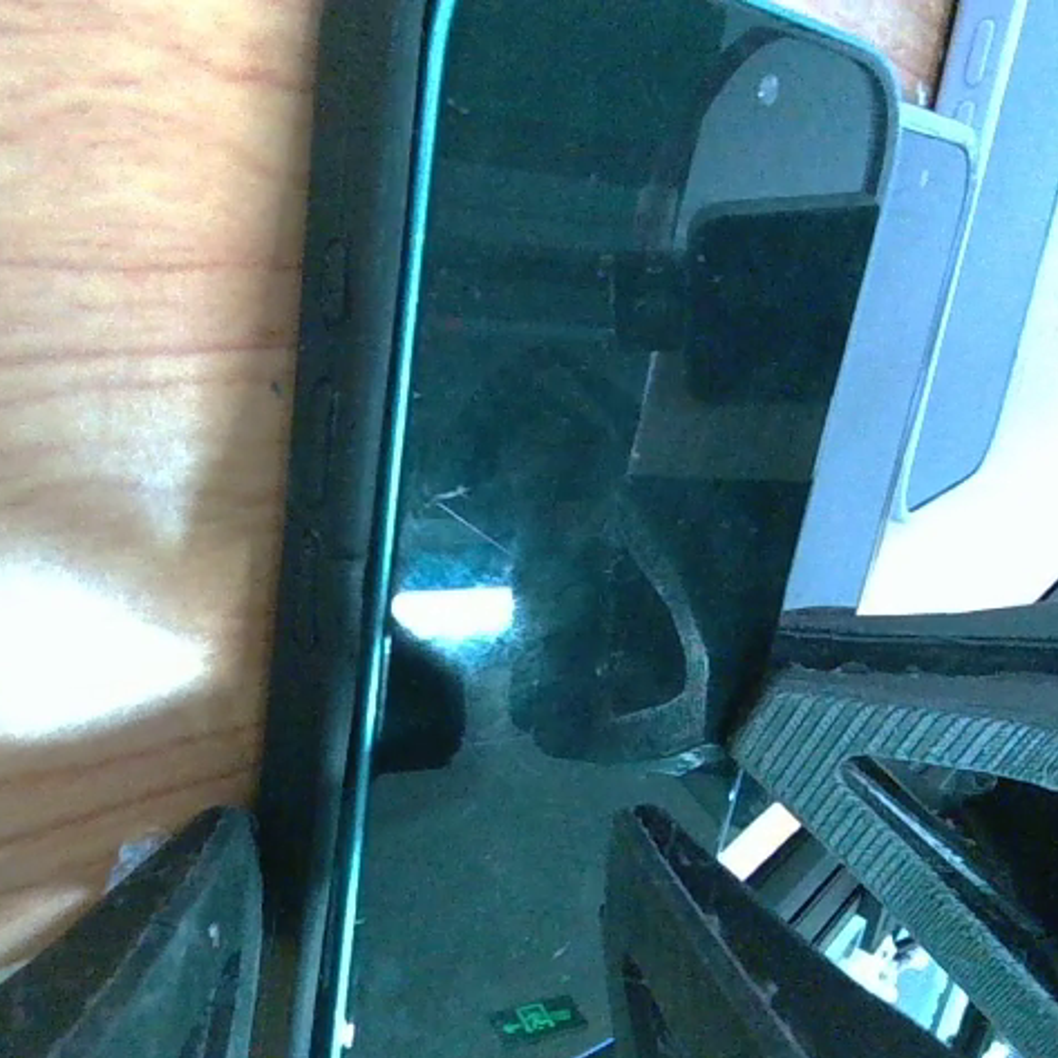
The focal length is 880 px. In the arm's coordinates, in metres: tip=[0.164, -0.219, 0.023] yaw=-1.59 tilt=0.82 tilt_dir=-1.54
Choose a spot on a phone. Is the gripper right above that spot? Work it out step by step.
Phone: pixel (593, 213)
Going straight down, the gripper lands at: (406, 842)
Offset right in the picture ~ 0.024 m
Offset up in the picture ~ 0.065 m
Picture right, in the arm's axes = (cos(yaw), sin(yaw)) = (cos(-1.59), sin(-1.59)) = (-0.019, -1.000)
Picture up, in the arm's axes = (-sin(yaw), cos(yaw)) = (1.000, -0.019)
Move = offset right * picture right + offset up * picture up = 0.024 * (-0.019, -1.000) + 0.065 * (1.000, -0.019) = (0.065, -0.025) m
New position = tip + move = (0.164, -0.219) + (0.065, -0.025) = (0.229, -0.244) m
Length of the move = sqrt(0.065**2 + (-0.025)**2) = 0.070 m
Lined up (within 0.02 m)? 0.070 >= 0.02, so no
